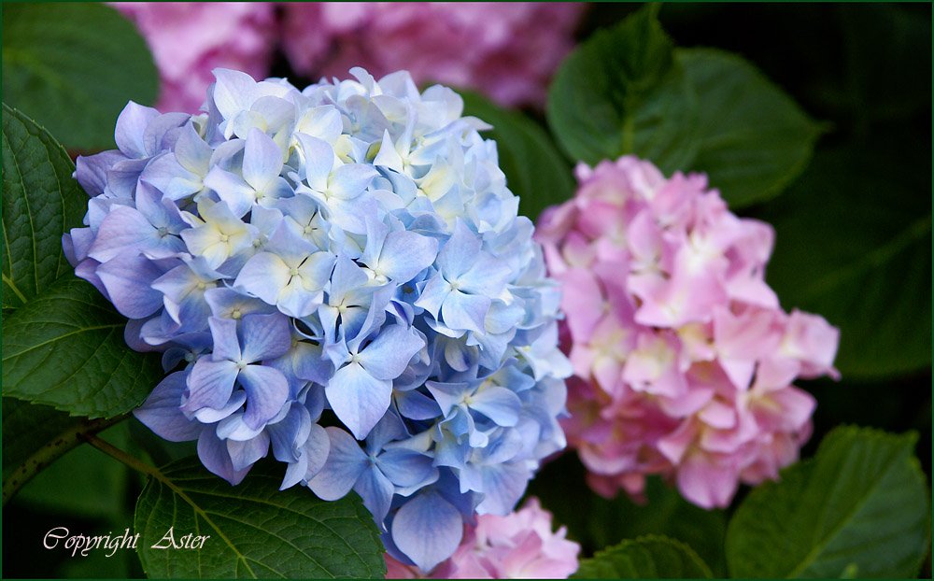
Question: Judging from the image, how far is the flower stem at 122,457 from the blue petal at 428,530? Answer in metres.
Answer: That's roughly 0.10 m.

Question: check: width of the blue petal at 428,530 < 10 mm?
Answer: Nope.

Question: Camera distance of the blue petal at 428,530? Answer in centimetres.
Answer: It's about 46 cm away.

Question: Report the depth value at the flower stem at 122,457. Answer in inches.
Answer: Somewhere near 18 in.

